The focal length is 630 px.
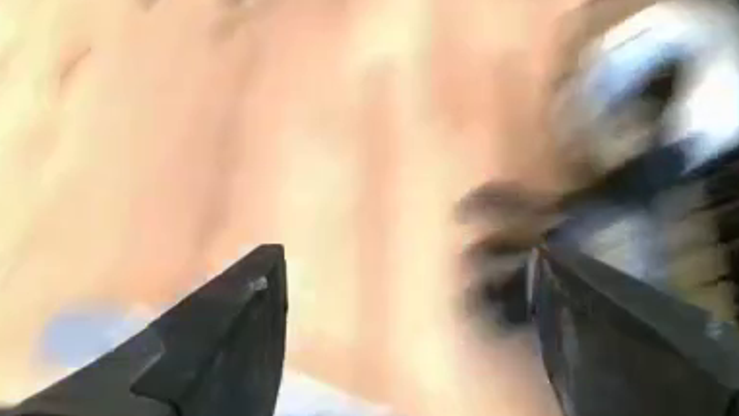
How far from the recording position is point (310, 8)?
535 mm

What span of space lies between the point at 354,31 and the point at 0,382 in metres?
0.36

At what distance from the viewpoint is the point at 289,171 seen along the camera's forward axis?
446 mm

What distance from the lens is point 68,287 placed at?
375mm

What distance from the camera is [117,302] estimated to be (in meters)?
0.38

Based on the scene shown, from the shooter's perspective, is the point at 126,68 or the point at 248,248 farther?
the point at 126,68

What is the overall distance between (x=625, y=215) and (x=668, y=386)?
311mm

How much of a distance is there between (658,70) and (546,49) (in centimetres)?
14.3

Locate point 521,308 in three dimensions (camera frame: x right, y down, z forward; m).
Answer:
(0.093, 0.061, 0.396)

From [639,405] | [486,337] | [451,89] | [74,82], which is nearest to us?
[639,405]

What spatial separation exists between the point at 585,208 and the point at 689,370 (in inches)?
12.47

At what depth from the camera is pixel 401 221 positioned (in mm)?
439

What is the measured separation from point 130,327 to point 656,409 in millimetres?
346

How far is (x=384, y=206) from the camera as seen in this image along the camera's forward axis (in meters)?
0.44

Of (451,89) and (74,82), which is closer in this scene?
(74,82)

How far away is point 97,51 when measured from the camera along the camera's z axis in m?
0.47

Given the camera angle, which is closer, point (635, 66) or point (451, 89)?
point (635, 66)

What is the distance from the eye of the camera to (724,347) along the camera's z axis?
0.07 m

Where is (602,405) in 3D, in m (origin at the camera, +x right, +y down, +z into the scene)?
(0.030, 0.026, 0.085)

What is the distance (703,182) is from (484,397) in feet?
0.68

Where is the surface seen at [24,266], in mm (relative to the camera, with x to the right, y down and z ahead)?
(-211, 35, 376)

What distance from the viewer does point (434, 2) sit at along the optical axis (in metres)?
0.56

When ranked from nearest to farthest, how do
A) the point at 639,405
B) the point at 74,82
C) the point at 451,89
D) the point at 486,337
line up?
the point at 639,405, the point at 486,337, the point at 74,82, the point at 451,89
